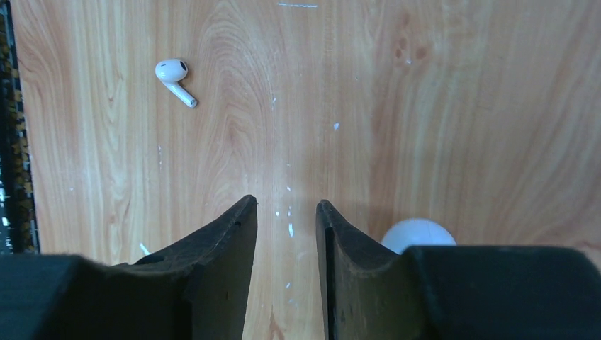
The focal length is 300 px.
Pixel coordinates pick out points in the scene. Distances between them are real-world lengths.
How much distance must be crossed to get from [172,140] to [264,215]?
0.080 meters

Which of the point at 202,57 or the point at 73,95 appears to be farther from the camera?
the point at 73,95

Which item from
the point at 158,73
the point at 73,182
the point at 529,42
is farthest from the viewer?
the point at 73,182

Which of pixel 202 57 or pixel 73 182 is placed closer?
pixel 202 57

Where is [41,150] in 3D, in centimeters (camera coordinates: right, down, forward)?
(-19.7, -1.4, 23.1)

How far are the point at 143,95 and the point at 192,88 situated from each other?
37 mm

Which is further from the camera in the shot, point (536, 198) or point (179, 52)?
point (179, 52)

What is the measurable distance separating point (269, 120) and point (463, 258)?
6.29 inches

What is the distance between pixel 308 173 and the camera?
0.184m

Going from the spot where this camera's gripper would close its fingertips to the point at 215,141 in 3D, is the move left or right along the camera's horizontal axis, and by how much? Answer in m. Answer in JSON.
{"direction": "left", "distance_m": 0.046}

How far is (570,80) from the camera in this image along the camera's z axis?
0.146m

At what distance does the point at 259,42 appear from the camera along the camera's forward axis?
17.9cm

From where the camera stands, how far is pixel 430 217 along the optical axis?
0.561 ft

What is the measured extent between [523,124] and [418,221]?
0.072m

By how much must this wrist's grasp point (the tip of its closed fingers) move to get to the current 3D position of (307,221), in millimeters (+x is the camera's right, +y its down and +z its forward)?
(12, 15, 40)

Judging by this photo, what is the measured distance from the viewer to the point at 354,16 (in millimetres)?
164

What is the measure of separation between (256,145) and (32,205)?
0.219m

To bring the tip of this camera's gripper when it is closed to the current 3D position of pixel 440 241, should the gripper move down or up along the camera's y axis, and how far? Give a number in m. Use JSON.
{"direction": "down", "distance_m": 0.019}

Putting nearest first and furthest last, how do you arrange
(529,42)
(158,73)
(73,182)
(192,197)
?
(529,42) < (158,73) < (192,197) < (73,182)

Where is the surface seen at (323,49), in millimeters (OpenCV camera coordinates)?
(15, -67, 171)

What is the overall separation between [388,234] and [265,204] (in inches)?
3.01

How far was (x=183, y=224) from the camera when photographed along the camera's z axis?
8.30 inches

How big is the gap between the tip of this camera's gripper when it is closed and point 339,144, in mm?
52

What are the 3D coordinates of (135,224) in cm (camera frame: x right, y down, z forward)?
(-11.8, 4.1, 22.1)

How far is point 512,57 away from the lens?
0.150 metres

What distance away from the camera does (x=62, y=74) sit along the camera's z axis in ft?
0.707

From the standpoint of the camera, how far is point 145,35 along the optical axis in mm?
195
